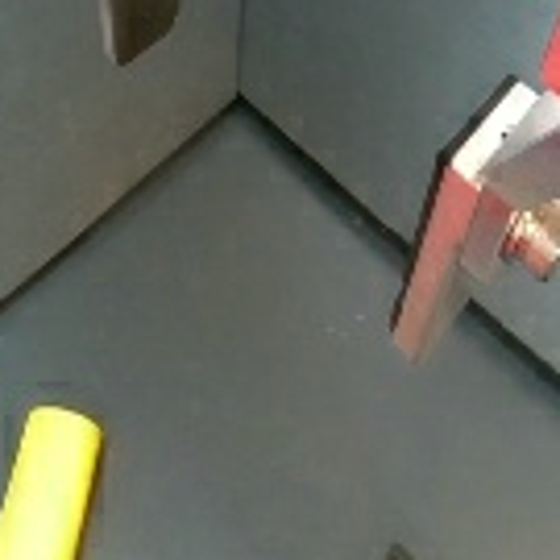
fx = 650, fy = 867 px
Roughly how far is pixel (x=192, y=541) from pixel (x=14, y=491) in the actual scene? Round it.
The estimated distance from pixel (x=14, y=491) to pixel (x=192, y=541) is 8 cm.
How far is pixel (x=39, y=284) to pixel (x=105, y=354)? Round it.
The vector from pixel (x=39, y=284) to pixel (x=105, y=354) has a length of 5 cm.
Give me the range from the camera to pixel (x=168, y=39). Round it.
Pixel (x=168, y=39) sits 38 cm from the camera.
